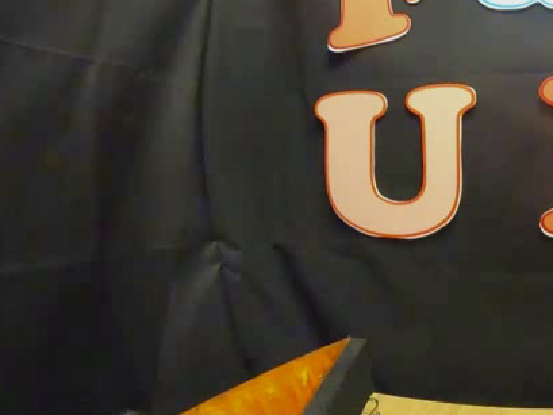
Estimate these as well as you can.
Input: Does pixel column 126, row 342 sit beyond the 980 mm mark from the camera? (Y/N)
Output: N
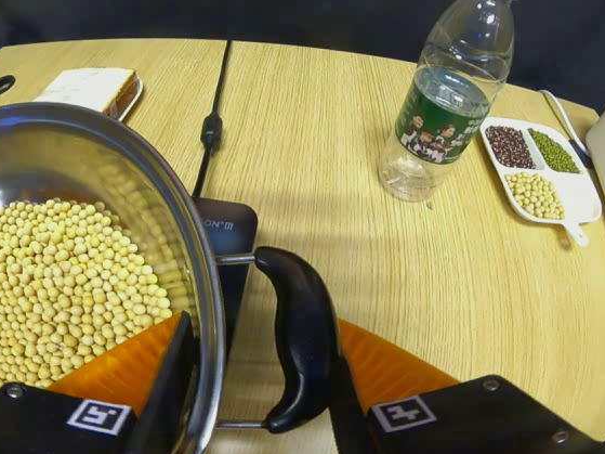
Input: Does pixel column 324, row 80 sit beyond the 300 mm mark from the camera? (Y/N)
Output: Y
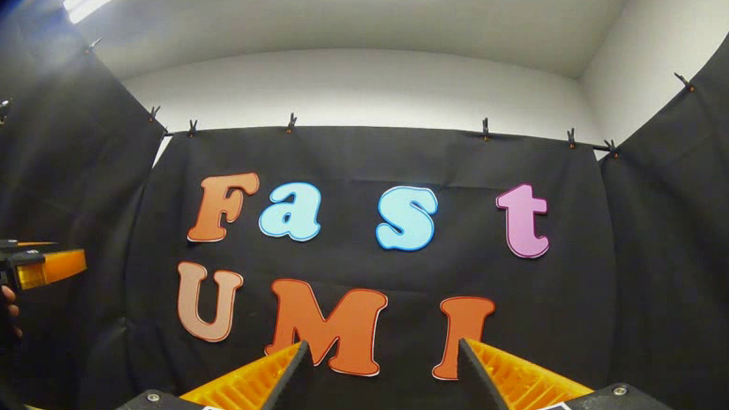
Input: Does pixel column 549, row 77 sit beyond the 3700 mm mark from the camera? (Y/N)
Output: N
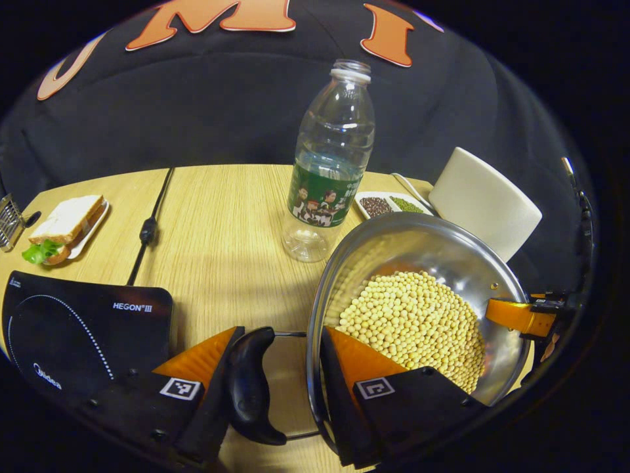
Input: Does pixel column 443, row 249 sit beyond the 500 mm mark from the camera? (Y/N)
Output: N
